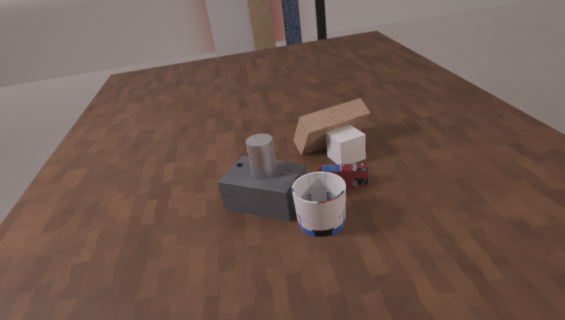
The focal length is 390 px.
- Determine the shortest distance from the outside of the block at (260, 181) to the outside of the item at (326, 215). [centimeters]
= 0.8
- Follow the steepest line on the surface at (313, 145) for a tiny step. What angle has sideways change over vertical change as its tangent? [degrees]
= 32
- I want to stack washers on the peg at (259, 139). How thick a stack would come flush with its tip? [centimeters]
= 6.8
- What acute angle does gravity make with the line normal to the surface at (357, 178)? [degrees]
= 90
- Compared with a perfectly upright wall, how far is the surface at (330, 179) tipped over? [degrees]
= 3
